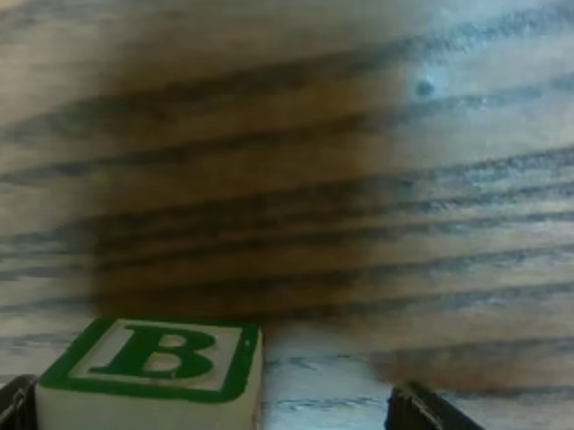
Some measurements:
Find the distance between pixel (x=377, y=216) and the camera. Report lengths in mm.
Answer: Approximately 106 millimeters
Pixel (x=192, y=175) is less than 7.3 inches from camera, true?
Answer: Yep
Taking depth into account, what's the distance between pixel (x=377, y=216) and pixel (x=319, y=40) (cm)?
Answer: Approximately 3.1 centimeters
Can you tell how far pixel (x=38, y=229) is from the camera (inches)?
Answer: Approximately 4.3 inches
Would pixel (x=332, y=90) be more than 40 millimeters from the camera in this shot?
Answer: Yep
